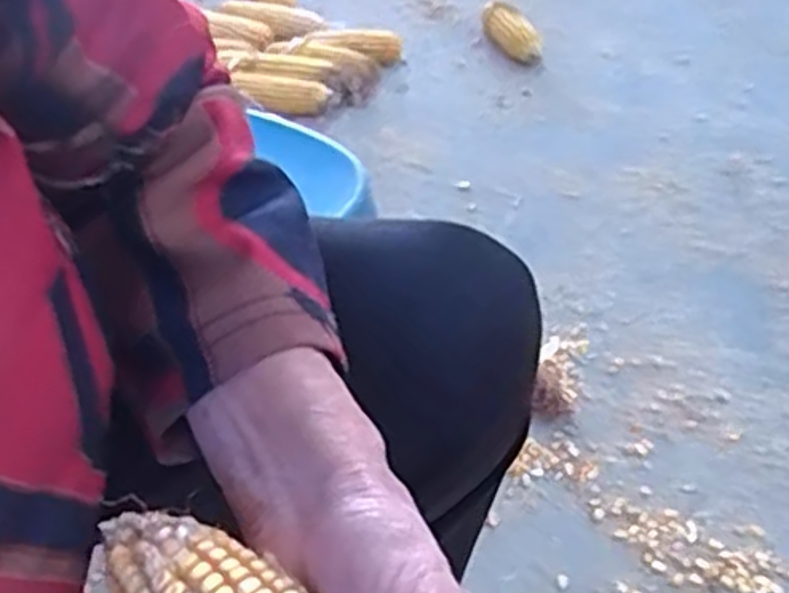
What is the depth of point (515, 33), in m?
1.344
